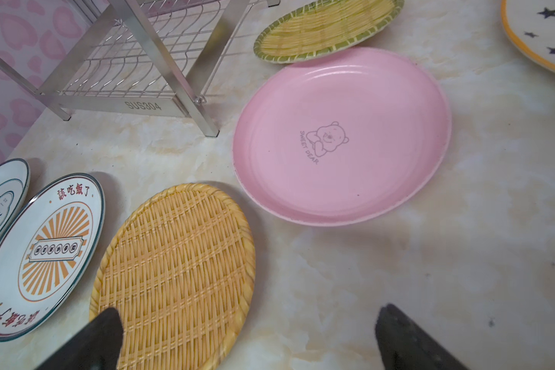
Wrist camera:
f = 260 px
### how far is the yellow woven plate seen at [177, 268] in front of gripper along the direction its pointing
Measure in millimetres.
approx. 129 millimetres

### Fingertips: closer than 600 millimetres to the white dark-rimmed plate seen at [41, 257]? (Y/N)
Y

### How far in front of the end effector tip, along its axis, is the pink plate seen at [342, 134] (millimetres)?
approx. 195 millimetres

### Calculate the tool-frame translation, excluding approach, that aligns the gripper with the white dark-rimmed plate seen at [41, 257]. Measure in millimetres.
left 280 millimetres, down 160 millimetres

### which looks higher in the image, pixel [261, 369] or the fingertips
the fingertips

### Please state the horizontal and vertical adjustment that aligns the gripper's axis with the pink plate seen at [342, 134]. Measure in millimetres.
right 98 millimetres, up 4 millimetres

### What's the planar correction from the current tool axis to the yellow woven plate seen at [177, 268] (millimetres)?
left 72 millimetres, down 106 millimetres

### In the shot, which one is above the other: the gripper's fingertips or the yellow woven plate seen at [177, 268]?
the yellow woven plate seen at [177, 268]

